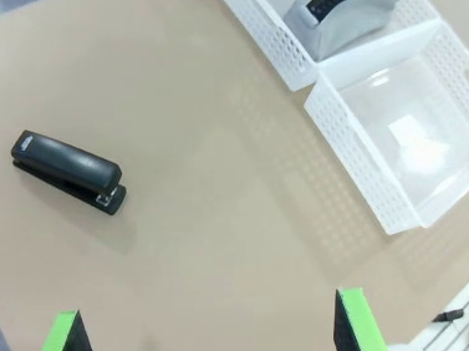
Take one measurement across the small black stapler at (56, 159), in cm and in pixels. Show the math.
True span ≈ 12.3 cm
Opposite edges: (16, 139), (124, 195)
Apparent span = √((124 - 16)² + (195 - 139)²) = 122 px
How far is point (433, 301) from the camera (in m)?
0.483
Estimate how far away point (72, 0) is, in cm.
54.4
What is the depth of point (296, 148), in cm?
52.1
